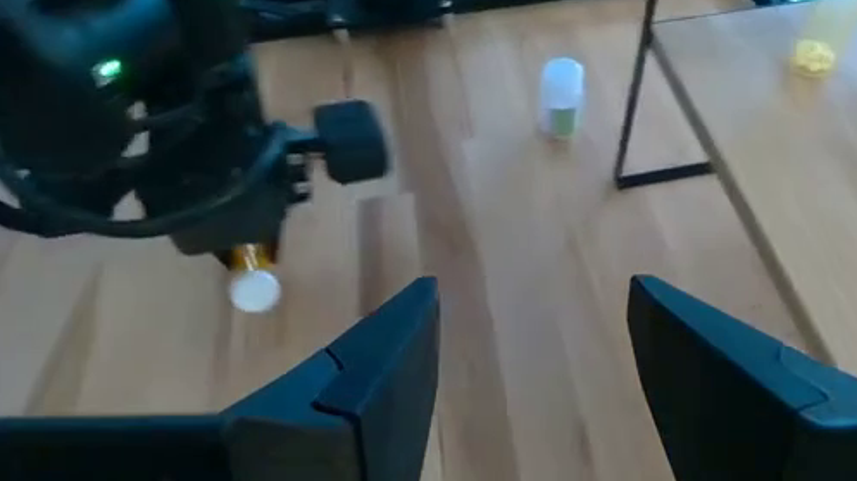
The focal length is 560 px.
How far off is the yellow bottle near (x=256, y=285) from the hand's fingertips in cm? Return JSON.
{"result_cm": 31.6}

